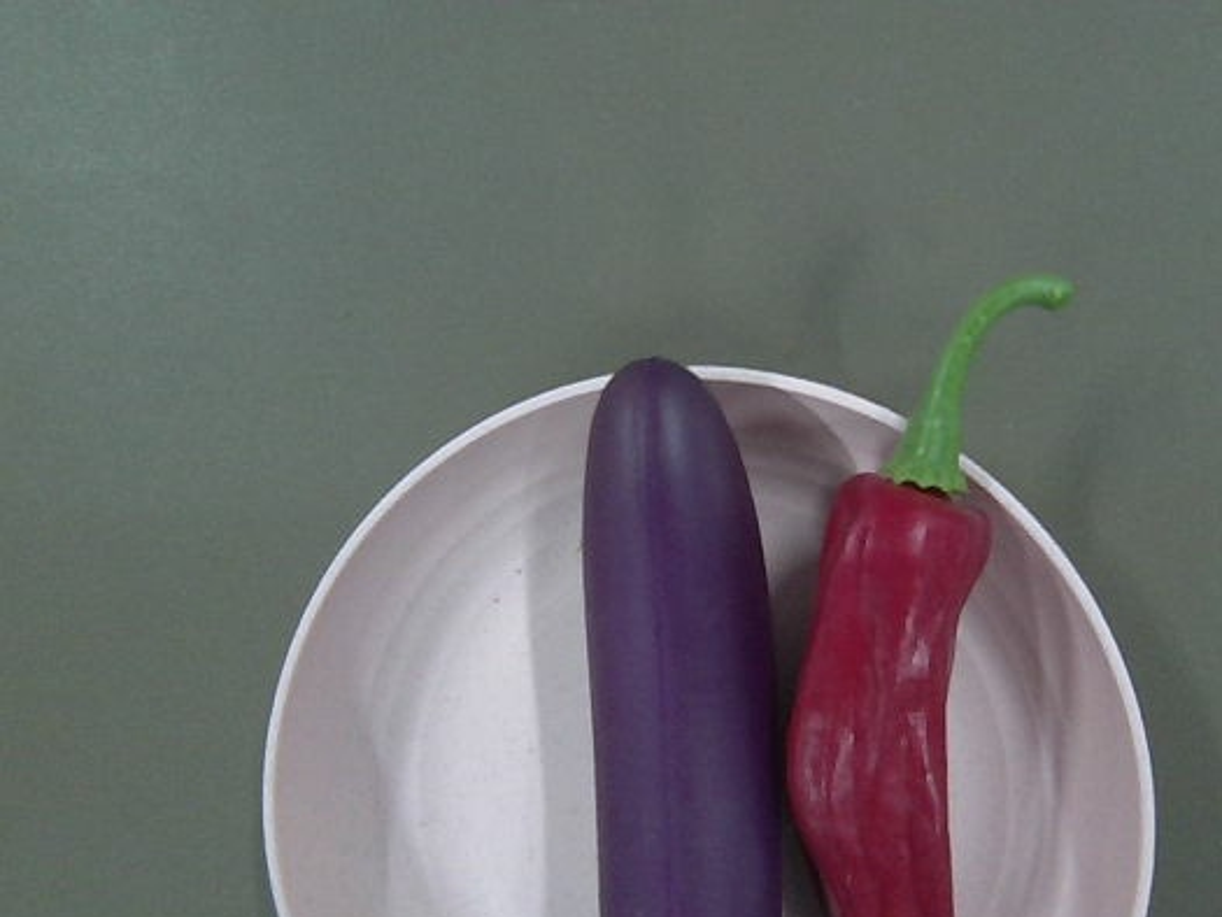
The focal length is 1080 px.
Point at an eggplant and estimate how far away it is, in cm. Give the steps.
Pixel: (676, 564)
Edges: (595, 742), (774, 735)
Apparent size = √((774 − 595)² + (742 − 735)²) = 179 px
Actual size ≈ 3.8 cm
Depth = focal length × actual size ÷ apparent size = 1080 × 3.8 ÷ 179 = 22.9 cm
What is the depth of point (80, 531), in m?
0.28
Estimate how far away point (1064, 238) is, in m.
0.25
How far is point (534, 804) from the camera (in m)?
0.27
